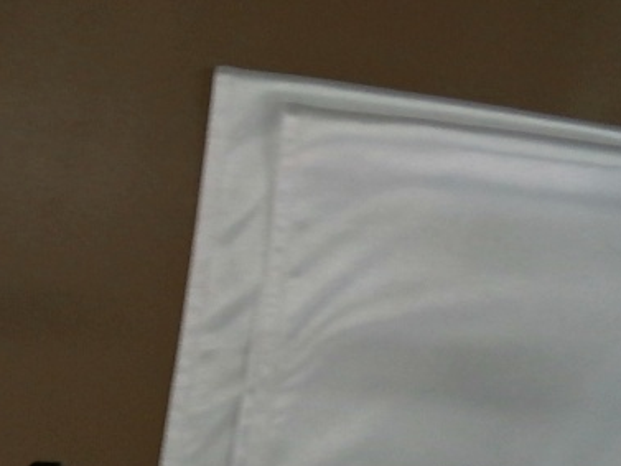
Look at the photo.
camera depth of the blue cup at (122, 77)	not in the image
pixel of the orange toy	can't see any orange toy
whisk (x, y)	not in the image
the cloth at (519, 351) observed depth	0.394 m
